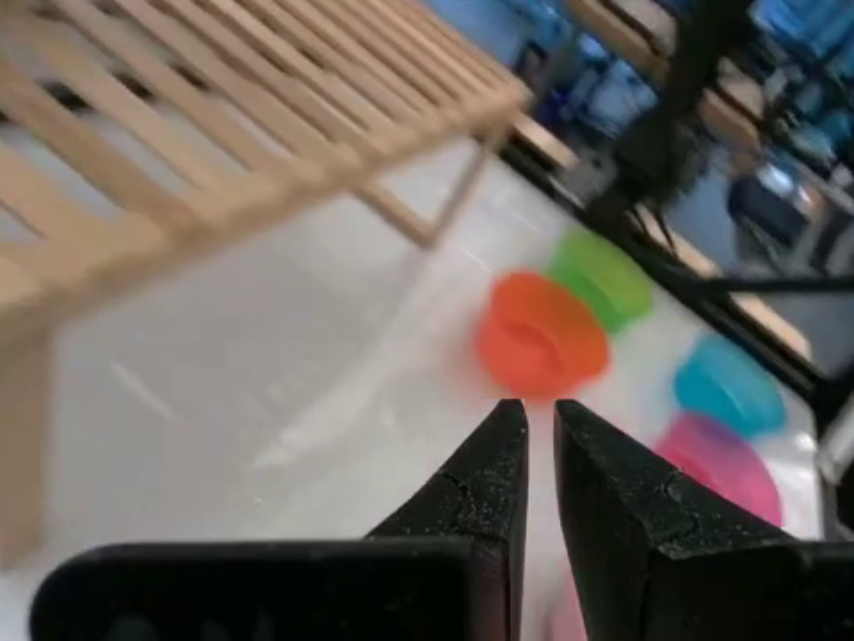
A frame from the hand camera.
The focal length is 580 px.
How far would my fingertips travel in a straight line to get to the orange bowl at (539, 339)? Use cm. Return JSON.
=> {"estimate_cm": 41.1}
